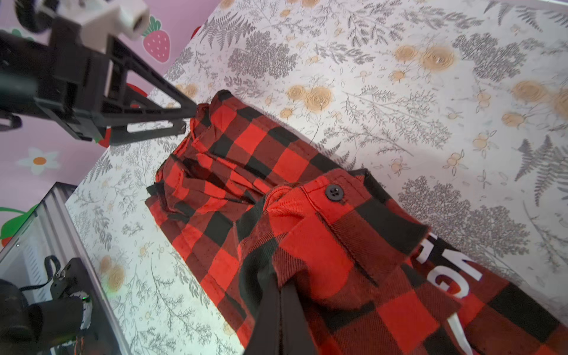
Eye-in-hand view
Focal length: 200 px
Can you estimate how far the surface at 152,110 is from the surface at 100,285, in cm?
35.4

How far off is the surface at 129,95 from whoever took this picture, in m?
0.178

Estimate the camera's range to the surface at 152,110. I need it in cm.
19.8

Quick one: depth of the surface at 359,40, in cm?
33.4

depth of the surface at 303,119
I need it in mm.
325

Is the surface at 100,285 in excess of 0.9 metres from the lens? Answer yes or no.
No.

